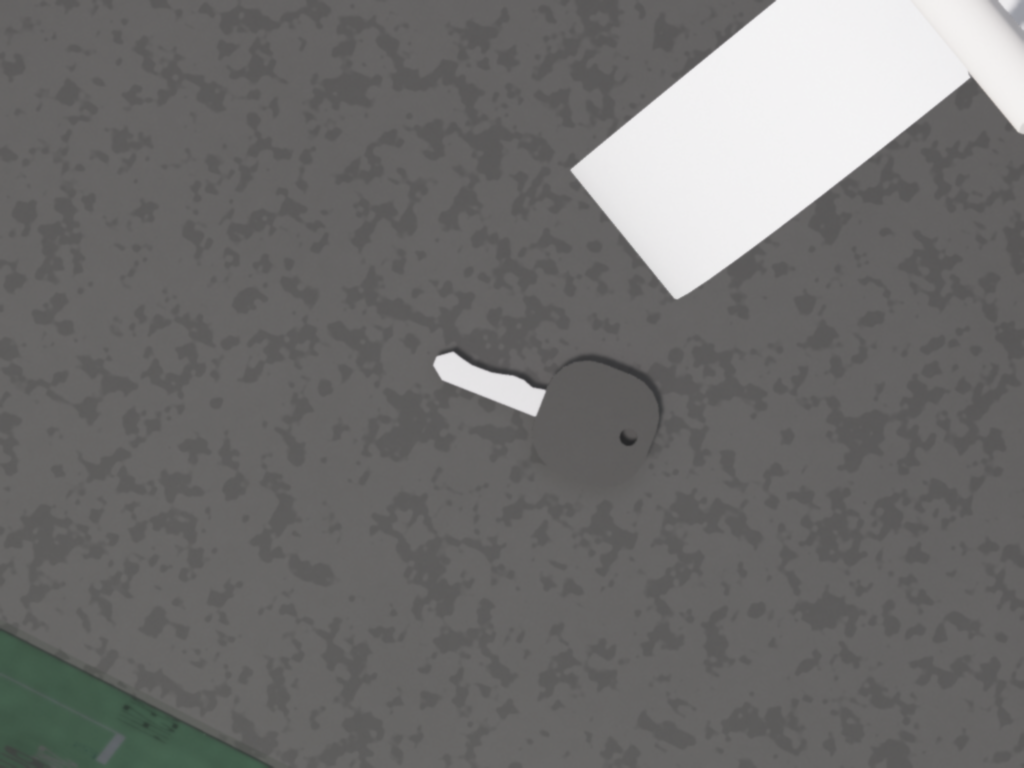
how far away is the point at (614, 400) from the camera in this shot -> 100.4 cm
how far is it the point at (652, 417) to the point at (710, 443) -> 1.5 cm
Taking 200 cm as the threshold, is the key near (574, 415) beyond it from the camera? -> no
